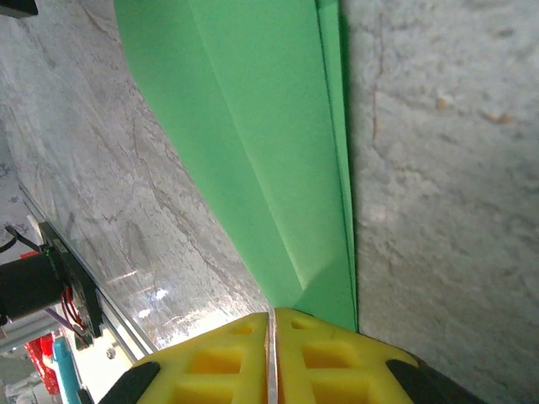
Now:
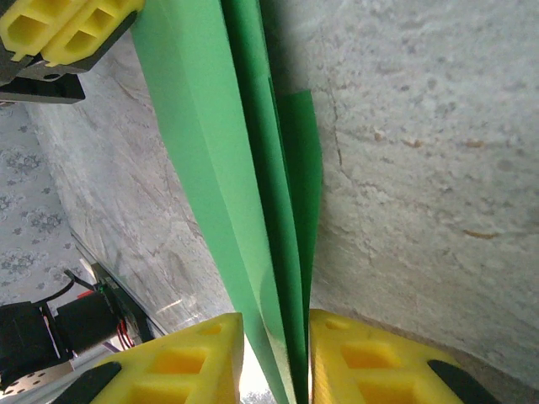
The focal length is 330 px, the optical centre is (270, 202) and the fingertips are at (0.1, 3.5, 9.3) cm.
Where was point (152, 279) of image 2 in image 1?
[106, 248]
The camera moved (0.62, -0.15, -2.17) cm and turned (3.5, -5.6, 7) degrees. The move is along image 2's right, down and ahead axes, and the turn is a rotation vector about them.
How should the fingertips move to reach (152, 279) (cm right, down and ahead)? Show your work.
Same point in image 1: (106, 248)
Lens distortion: small
Corrected for the turn = (106, 248) rotated by (-3.5, 5.6, -7) degrees = (150, 284)
Parallax in y = 284 - 279 = 5 px, too small to triangulate
Depth ≈ 26.0 cm
Right of the camera = (x - centre x) · depth / focal length = (152 - 270) · 26.0 / 330 = -9.3 cm
Down from the camera = (y - centre y) · depth / focal length = (279 - 202) · 26.0 / 330 = 6.1 cm
Offset = (right, down, depth) - fingertips = (-9.3, 6.1, 26.0) - (0.1, 3.5, 9.3) = (-9.4, 2.6, 16.7) cm
Between the fingers? no
